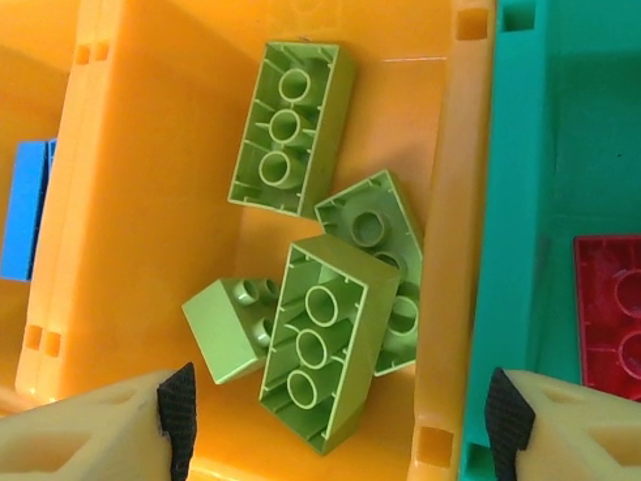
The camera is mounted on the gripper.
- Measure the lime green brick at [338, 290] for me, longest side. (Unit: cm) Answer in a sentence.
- The span of the lime green brick at [338, 290] along its longest direction is 6.5 centimeters.
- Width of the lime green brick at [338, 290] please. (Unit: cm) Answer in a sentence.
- A gripper closing on the lime green brick at [338, 290] needs an opening of about 3.5 centimeters.
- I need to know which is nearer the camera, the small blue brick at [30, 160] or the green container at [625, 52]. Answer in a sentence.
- Of the small blue brick at [30, 160] and the green container at [625, 52], the one in front from the camera's view is the green container.
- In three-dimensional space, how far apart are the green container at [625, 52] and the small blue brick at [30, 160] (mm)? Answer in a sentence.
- distance from the green container at [625, 52] to the small blue brick at [30, 160] is roughly 247 millimeters
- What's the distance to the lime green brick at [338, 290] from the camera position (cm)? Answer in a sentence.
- In camera coordinates, the lime green brick at [338, 290] has a depth of 16.0 centimeters.
